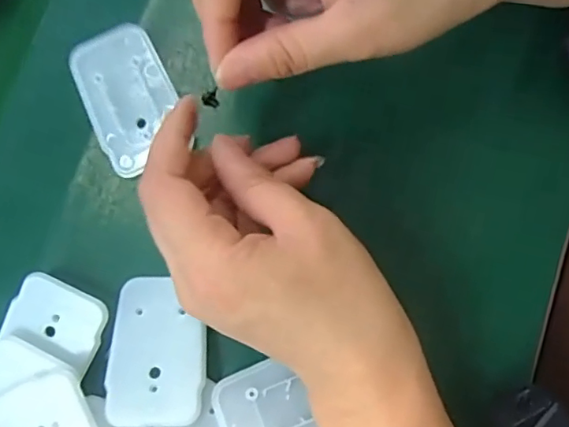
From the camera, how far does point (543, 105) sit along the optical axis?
0.945 ft

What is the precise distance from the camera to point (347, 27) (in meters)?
0.214

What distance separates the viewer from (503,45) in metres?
0.283

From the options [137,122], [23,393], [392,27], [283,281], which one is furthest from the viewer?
[137,122]

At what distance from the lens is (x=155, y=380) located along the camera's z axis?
25.4 centimetres

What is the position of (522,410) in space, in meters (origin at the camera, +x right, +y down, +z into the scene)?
(0.096, 0.080, 0.222)

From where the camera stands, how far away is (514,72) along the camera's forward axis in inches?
11.28

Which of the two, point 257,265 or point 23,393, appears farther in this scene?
point 23,393

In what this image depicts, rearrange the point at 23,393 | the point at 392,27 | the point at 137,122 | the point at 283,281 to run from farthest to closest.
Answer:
the point at 137,122, the point at 23,393, the point at 392,27, the point at 283,281

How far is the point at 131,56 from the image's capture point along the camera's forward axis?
0.914 feet

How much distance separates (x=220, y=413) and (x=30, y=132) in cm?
17.4

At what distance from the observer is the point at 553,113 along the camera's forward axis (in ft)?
0.943

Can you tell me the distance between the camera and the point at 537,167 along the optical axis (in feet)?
0.981

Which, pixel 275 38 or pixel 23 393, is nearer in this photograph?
pixel 275 38

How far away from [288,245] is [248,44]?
0.083 metres

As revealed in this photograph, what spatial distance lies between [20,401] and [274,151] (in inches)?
6.20

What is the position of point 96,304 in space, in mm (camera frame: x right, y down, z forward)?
(-87, 42, 259)

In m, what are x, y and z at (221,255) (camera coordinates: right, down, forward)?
(-0.022, 0.014, 0.188)

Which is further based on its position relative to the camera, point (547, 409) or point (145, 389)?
point (145, 389)

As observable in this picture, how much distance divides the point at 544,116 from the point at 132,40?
0.709 ft

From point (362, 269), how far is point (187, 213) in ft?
0.217

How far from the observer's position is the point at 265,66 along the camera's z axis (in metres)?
0.223

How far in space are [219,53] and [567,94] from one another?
0.590 feet
